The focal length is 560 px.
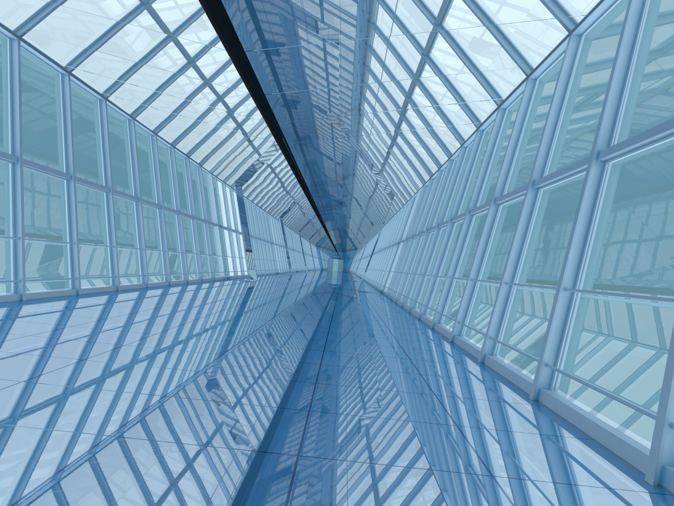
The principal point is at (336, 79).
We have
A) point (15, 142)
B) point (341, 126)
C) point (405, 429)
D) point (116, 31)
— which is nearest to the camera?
point (405, 429)

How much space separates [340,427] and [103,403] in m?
1.51

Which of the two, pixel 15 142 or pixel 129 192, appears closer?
pixel 15 142

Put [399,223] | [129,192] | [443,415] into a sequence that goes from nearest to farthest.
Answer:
[443,415] → [399,223] → [129,192]

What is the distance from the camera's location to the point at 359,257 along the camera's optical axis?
6120 cm

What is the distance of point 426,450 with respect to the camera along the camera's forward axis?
3202mm

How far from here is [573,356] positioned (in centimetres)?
2483

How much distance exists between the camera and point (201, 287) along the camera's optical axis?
16.7 meters

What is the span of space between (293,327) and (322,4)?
207 inches

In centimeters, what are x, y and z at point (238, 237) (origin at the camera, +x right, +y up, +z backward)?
(-444, -713, -2513)

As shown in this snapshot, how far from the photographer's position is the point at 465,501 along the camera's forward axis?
8.28 feet

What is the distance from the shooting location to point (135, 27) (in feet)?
25.1

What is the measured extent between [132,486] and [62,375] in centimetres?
226

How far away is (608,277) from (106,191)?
2517 cm

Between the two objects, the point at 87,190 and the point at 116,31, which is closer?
the point at 116,31

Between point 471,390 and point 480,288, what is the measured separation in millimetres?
15506

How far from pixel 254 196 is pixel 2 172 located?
17.2m

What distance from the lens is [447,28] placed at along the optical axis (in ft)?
24.4

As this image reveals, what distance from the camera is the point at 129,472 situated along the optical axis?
8.22ft

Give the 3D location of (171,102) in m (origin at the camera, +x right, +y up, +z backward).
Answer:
(-3.59, -0.50, -12.09)

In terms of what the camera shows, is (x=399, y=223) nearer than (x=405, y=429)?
No

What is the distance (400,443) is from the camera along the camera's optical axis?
3280 millimetres

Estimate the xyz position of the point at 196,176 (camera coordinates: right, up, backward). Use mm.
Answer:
(-9727, -6713, -38574)
